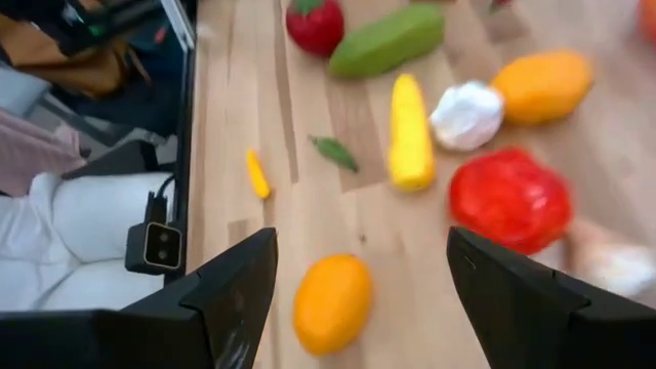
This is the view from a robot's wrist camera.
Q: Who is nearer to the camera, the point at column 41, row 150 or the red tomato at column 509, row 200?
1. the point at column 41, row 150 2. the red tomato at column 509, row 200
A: 2. the red tomato at column 509, row 200
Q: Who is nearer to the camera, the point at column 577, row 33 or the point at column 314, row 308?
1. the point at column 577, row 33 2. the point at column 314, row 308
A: 2. the point at column 314, row 308
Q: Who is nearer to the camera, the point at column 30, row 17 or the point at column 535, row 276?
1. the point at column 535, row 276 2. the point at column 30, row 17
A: 1. the point at column 535, row 276
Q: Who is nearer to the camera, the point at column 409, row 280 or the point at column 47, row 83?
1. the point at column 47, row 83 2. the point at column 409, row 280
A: 2. the point at column 409, row 280
